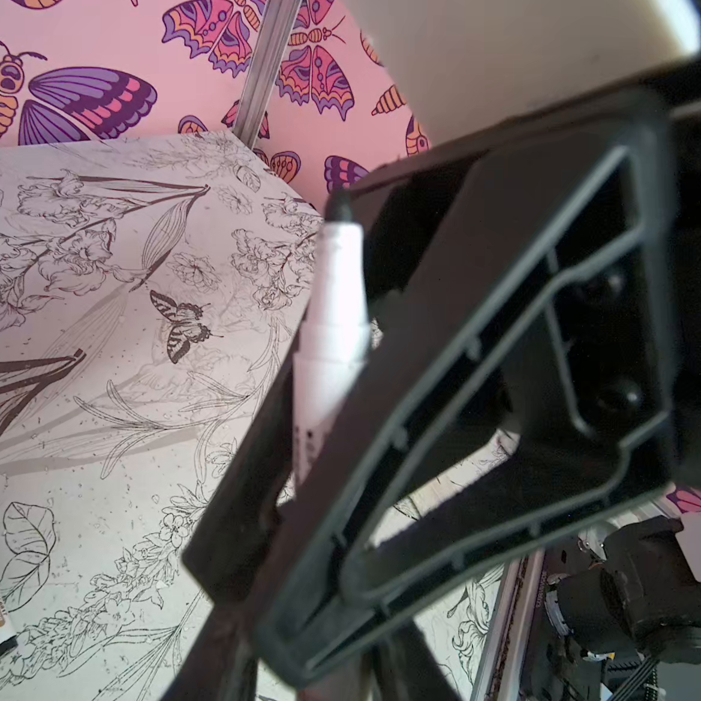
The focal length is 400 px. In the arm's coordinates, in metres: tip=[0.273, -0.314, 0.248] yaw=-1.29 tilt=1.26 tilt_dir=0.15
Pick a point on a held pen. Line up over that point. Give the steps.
Held pen: at (331, 320)
Going straight down, the gripper lands at: (305, 582)
Offset right in the image ~ -0.021 m (measured parallel to the ground, though from here the point appears right of the landing spot)
Offset up in the image ~ 0.018 m
Image right, in the arm's axes = (cos(yaw), sin(yaw)) = (cos(-1.29), sin(-1.29)) = (0.277, -0.961)
Image up, in the arm's axes = (-sin(yaw), cos(yaw)) = (0.961, 0.277)
Move = offset right * image right + offset up * image up = -0.021 * (0.277, -0.961) + 0.018 * (0.961, 0.277) = (0.011, 0.025) m
New position = tip + move = (0.273, -0.314) + (0.011, 0.025) = (0.284, -0.289) m
Length of the move = sqrt(0.011**2 + 0.025**2) = 0.027 m
Lined up before the move (within 0.02 m)? 0.027 >= 0.02, so no
